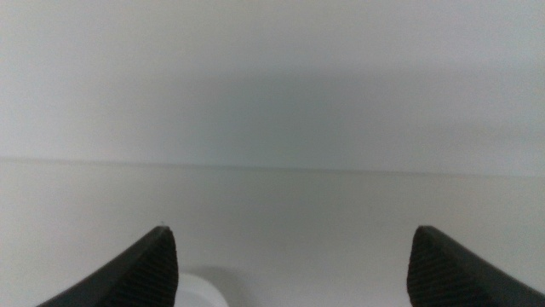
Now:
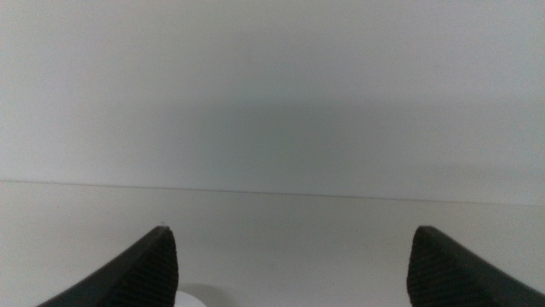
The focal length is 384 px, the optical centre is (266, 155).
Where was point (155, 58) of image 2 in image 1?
[147, 28]
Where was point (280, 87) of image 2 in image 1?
[285, 55]
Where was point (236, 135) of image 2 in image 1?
[239, 108]
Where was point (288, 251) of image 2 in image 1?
[298, 229]
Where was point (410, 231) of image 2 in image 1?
[426, 204]
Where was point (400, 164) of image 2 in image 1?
[416, 134]
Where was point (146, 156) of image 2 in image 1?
[146, 133]
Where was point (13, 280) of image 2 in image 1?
[19, 265]
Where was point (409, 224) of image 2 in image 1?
[425, 197]
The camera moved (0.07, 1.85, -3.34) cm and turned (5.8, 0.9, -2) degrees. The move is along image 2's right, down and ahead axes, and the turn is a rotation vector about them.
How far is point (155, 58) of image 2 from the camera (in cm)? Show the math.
Same point in image 1: (147, 28)
Lens distortion: small
Without the rotation = (147, 28) rotated by (-5.8, -0.9, 2) degrees = (148, 65)
Shift in x = 148 − 155 = -7 px, too small to triangulate
Estimated depth ≈ 52.5 cm
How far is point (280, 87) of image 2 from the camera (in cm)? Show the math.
Same point in image 1: (285, 55)
Lens distortion: small
Without the rotation = (285, 55) rotated by (-5.8, -0.9, 2) degrees = (281, 96)
Shift in y = 96 − 87 = 9 px, too small to triangulate
Estimated depth ≈ 51.2 cm
